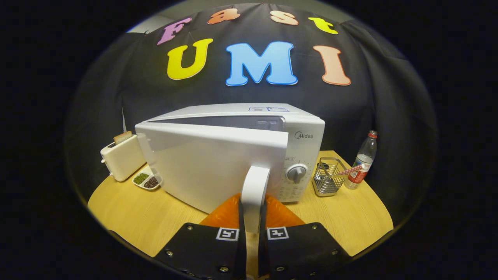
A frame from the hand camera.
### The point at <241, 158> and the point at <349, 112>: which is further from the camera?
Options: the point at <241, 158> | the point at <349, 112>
the point at <349, 112>

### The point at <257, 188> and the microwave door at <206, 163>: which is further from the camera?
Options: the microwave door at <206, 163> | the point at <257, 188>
the microwave door at <206, 163>

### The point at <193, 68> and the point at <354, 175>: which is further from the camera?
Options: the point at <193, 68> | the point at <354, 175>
the point at <193, 68>

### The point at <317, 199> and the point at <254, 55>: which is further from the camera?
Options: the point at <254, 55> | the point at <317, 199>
the point at <254, 55>

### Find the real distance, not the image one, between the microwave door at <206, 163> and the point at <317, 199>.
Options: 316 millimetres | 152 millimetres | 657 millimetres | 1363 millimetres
316 millimetres

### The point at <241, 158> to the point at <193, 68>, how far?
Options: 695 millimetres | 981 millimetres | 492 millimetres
695 millimetres

